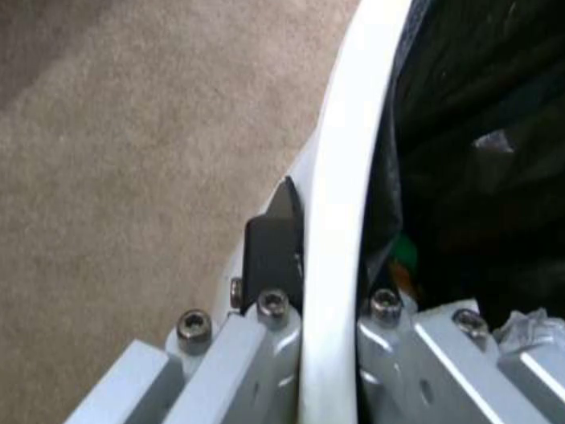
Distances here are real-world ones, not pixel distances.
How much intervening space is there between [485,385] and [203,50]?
61.6cm

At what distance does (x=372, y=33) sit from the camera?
0.101 metres

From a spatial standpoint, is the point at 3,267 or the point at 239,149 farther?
the point at 239,149

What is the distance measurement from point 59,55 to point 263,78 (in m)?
0.300

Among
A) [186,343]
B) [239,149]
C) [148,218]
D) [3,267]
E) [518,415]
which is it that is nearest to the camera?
[518,415]

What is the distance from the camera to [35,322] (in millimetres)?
395

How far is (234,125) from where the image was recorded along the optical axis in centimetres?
58.5

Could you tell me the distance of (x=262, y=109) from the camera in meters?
0.617

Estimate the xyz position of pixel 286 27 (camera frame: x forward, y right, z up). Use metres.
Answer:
(0.713, 0.006, 0.250)

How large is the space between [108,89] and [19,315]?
0.254m

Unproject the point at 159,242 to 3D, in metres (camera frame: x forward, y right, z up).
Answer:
(0.473, -0.150, -0.028)

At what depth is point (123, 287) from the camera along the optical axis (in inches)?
17.27

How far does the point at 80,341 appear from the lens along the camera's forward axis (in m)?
0.402

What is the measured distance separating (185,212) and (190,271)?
0.062m

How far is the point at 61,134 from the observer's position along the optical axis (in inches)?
19.17

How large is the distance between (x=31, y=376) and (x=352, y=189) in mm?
407

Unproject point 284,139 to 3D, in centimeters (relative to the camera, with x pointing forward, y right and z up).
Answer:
(60.9, 0.2, 8.4)

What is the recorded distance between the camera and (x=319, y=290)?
9.0 centimetres

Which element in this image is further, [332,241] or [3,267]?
[3,267]

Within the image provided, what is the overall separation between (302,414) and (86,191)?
45.3cm

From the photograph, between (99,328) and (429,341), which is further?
(99,328)

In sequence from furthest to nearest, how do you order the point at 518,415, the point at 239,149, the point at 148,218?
the point at 239,149 > the point at 148,218 > the point at 518,415

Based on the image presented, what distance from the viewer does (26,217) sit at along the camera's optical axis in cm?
43.4
